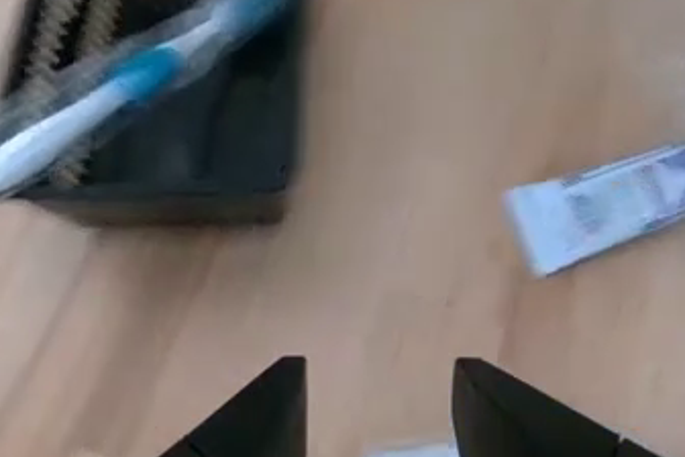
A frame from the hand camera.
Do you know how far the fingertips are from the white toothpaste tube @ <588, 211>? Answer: 0.159 meters.
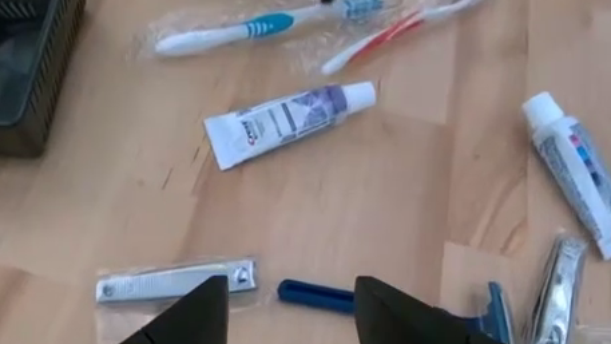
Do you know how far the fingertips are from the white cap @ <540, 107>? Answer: 0.236 meters.
